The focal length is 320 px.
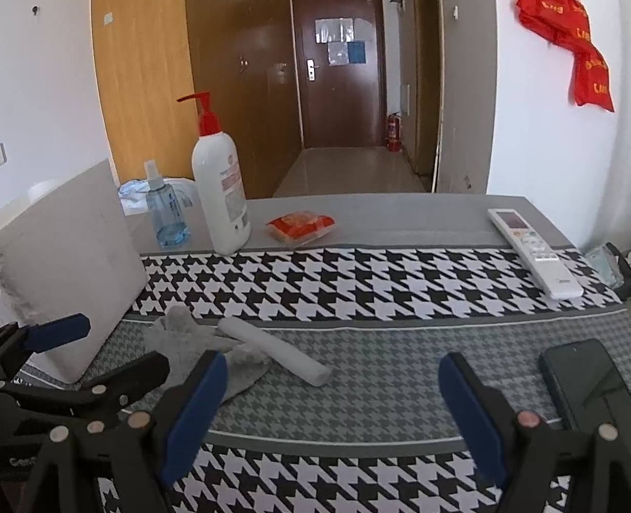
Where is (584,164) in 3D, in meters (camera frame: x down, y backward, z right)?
(-0.449, -1.007, 1.238)

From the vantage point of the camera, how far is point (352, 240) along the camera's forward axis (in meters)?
0.38

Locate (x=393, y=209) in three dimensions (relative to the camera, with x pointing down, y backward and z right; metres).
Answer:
(-0.069, -0.445, 0.113)

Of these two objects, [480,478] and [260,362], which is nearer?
[480,478]

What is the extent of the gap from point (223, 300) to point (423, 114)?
2.62 metres

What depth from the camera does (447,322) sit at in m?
0.25

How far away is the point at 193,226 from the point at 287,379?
328 millimetres

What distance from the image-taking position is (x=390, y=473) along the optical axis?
152mm

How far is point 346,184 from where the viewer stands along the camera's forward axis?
8.568 ft

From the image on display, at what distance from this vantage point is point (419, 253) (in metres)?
0.34

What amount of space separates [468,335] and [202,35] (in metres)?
1.62

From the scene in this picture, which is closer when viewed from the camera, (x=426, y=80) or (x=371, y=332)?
(x=371, y=332)

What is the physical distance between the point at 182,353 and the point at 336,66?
3737mm

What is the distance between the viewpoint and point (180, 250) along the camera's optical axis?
15.98 inches

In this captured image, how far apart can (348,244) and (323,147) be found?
11.843ft

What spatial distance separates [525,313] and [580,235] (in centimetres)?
152.5

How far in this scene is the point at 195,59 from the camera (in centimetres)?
114.5

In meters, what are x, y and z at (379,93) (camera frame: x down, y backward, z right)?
(-1.921, -3.281, 0.728)

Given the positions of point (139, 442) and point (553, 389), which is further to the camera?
point (553, 389)

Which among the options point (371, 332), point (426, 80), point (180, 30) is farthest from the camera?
point (426, 80)

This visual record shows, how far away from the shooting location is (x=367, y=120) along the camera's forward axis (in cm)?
348.1

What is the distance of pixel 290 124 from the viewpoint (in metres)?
3.09

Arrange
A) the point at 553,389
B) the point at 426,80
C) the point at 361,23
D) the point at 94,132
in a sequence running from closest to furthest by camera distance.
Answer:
the point at 553,389 < the point at 94,132 < the point at 426,80 < the point at 361,23
